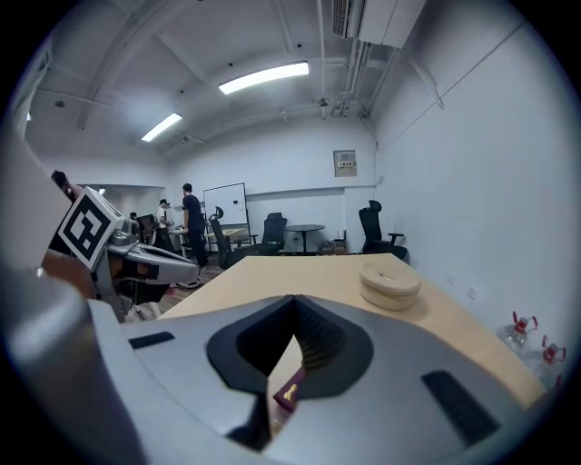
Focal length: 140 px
1. Give me the direct distance from the surface at x=269, y=103 to the surface at x=367, y=192.
265 cm
2. Give me the direct distance from the surface at x=329, y=175 to the surface at x=331, y=104.
143 cm
3. Give me the direct distance from the surface at x=254, y=172 to the surface at x=247, y=183.
30 cm
4. Estimate how far from the lens the surface at x=254, y=172 is.
286 cm
5. Work out how far the surface at x=331, y=104 is from the camera's viewpoint.
204 cm
6. Estimate the distance between the camera and the surface at x=332, y=291.
48 cm
